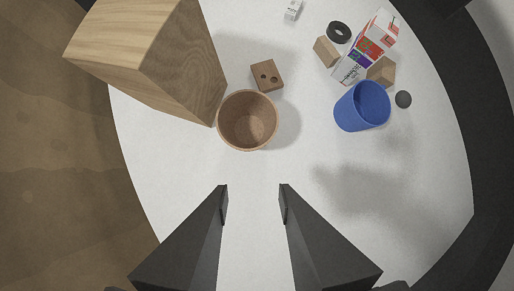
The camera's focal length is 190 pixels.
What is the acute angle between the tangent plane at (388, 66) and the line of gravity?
90°

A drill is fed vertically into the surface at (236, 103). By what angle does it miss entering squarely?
83°

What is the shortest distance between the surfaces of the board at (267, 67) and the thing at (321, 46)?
0.100 m

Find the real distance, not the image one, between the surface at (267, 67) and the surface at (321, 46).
0.122 m

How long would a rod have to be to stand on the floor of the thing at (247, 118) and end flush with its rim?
0.086 m

